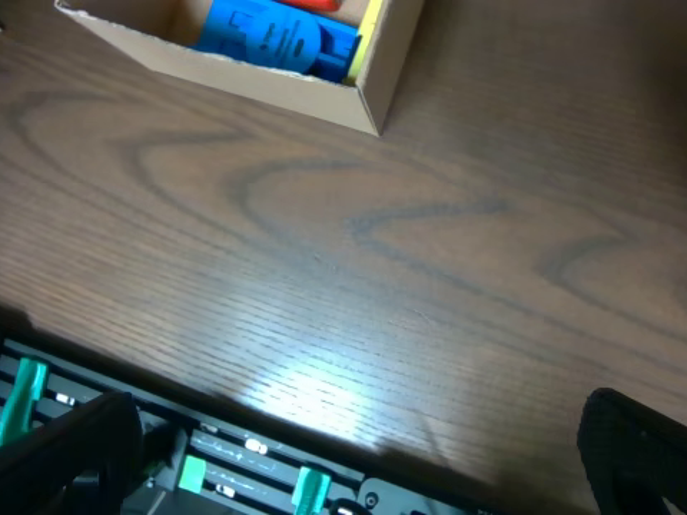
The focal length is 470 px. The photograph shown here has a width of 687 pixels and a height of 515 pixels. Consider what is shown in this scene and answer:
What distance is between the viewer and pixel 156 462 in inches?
13.03

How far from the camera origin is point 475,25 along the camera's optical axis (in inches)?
12.80

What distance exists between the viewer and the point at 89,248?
378 millimetres

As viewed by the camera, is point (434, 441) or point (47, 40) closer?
point (434, 441)

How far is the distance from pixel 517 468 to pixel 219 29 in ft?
1.235

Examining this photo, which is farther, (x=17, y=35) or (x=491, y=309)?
(x=17, y=35)

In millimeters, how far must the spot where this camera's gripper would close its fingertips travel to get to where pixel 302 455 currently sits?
259

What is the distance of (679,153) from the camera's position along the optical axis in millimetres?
303

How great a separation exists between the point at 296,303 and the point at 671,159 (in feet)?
0.915

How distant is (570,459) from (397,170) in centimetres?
23.6

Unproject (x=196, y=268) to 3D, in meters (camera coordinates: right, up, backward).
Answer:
(-0.113, -0.008, -0.362)

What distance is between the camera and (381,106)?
1.012 ft

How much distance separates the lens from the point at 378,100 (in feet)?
0.972

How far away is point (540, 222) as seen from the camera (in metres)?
0.319

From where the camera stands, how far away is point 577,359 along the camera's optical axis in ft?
1.034

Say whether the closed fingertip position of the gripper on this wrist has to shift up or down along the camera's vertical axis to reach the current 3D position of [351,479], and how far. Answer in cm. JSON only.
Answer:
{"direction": "down", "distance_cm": 12.0}

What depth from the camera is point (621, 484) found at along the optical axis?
0.265 feet

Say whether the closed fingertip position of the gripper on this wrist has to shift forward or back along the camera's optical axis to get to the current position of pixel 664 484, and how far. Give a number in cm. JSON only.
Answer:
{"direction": "back", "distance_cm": 2.6}

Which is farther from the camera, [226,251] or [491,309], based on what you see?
[226,251]

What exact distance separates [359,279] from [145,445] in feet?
0.628

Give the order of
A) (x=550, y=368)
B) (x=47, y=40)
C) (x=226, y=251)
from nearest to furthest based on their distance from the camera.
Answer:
(x=550, y=368), (x=226, y=251), (x=47, y=40)

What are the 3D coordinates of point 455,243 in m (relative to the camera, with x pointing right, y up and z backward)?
(0.080, 0.010, -0.329)

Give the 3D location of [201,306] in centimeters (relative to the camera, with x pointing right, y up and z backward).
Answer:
(-10.9, -3.8, -36.2)

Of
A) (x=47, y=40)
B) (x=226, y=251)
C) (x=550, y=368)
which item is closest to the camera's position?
(x=550, y=368)

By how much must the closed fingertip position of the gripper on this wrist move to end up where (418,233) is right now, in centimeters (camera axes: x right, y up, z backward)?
(5.2, 5.1, -23.8)

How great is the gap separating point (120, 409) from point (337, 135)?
0.281 metres

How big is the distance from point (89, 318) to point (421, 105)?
12.16 inches
